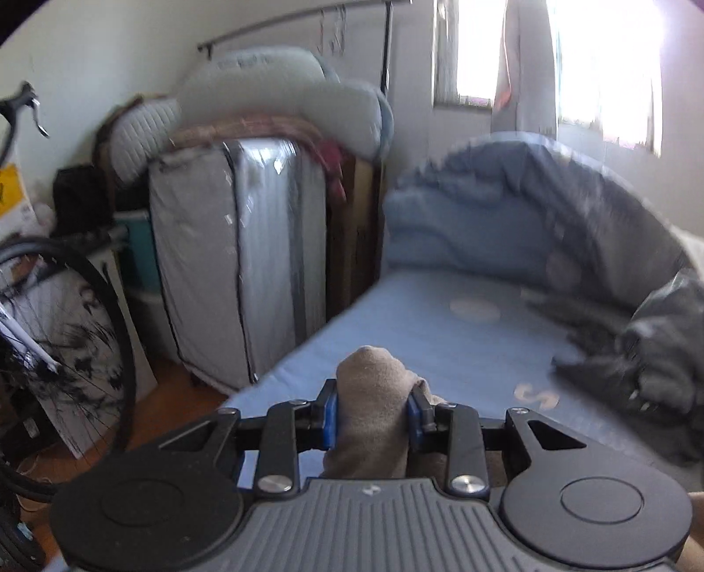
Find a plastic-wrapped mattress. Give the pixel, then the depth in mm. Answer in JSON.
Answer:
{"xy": [238, 254], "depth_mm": 630}

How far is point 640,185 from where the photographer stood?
2.791ft

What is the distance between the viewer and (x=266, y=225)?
0.682m

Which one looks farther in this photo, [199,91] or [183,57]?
[183,57]

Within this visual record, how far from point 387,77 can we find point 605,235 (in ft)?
3.390

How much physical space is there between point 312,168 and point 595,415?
774mm

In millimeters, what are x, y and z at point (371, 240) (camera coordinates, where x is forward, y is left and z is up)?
(1140, -5, 237)

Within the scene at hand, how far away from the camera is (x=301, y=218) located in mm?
783

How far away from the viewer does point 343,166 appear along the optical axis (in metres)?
0.987

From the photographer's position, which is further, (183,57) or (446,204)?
(183,57)

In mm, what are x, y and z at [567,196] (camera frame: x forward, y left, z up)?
(538, -391, 222)

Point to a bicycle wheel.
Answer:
[66, 335]

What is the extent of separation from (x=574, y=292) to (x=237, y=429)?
748 millimetres

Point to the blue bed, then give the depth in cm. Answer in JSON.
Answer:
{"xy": [440, 343], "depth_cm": 49.6}

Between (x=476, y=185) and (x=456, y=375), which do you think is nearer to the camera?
(x=456, y=375)

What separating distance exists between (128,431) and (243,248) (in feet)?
2.286

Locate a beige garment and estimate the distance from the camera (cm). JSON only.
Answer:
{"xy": [370, 396], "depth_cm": 12.2}

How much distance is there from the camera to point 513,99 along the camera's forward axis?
870mm

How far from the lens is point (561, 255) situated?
0.637 metres

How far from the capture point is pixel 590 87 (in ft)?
2.780

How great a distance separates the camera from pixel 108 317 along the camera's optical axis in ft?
2.446
